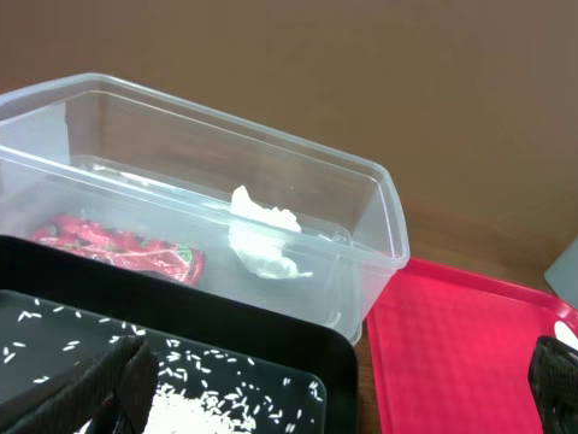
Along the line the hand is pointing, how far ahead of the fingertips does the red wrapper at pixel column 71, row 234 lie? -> 187 mm
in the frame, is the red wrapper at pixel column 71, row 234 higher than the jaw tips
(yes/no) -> yes
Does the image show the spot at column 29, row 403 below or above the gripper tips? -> below
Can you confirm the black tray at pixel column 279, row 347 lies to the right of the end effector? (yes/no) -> no
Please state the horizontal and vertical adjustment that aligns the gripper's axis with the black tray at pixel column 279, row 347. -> left by 47 mm / down by 139 mm
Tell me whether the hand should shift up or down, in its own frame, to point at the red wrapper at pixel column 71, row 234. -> down
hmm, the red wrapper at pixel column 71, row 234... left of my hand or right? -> left
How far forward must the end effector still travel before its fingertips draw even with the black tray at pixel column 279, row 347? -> 144 mm
